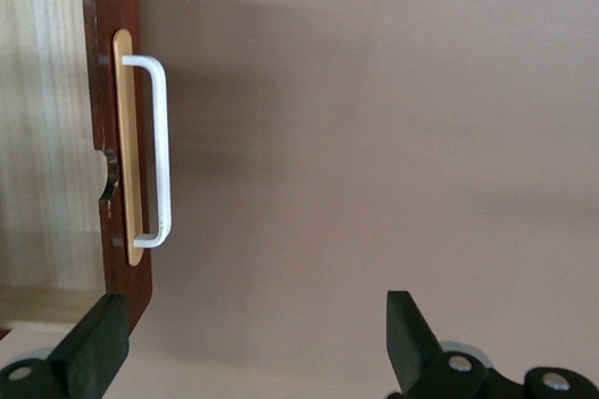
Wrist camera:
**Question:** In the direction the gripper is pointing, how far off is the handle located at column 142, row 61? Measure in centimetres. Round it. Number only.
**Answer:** 21

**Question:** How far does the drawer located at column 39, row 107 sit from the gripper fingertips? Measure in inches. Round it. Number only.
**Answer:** 13

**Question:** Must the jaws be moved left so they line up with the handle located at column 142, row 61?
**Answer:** Yes

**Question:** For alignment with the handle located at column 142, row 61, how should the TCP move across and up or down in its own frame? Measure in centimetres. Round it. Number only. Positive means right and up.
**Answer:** [-10, 8]

